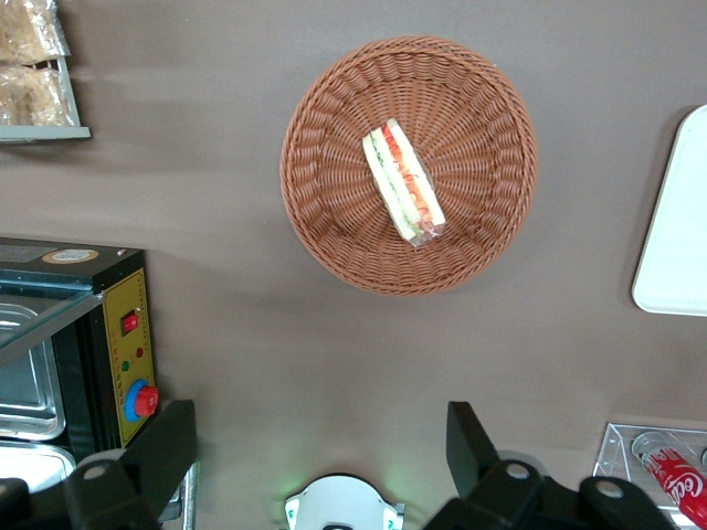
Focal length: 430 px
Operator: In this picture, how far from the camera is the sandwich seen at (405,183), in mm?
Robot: 450 mm
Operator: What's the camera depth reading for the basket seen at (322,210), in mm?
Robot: 547 mm
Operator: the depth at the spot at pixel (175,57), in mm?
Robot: 516 mm
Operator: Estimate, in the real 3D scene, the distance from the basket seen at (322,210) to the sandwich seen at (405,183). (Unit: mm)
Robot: 137 mm
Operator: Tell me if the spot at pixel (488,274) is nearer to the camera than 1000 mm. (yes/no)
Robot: yes
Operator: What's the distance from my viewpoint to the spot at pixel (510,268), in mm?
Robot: 576 mm
